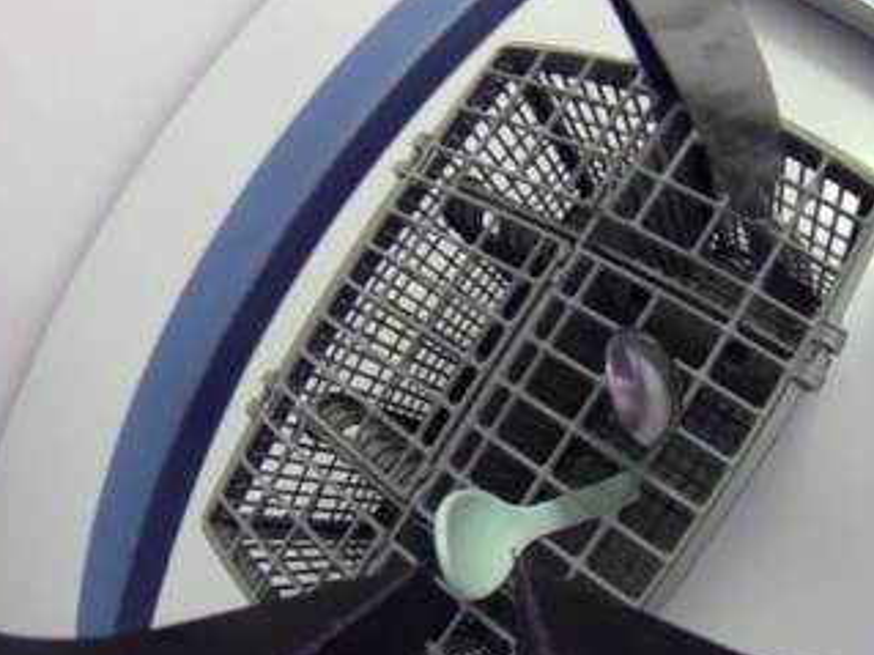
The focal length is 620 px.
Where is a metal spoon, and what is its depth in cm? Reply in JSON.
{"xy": [639, 379], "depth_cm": 13.6}
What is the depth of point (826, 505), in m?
0.24
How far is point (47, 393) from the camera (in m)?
0.50
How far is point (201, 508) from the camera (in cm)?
37.6
